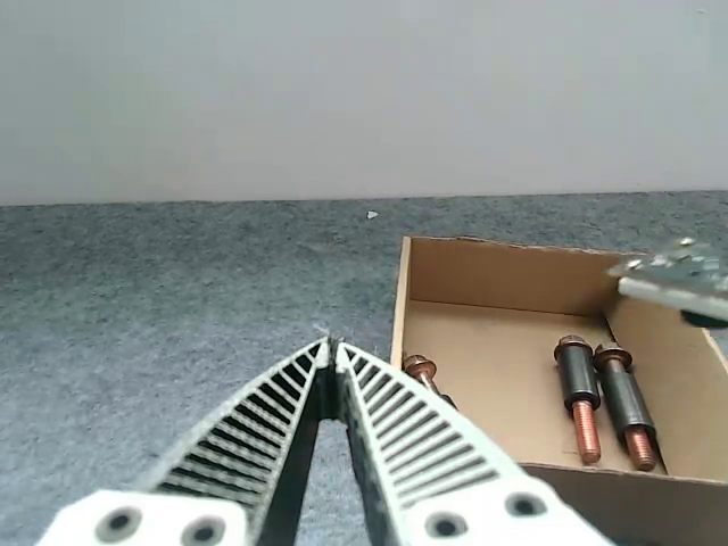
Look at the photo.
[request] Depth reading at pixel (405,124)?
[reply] 0.437 m
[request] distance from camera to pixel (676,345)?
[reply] 0.266 m
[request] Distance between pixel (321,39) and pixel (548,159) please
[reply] 0.227 m
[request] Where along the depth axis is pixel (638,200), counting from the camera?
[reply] 0.479 m
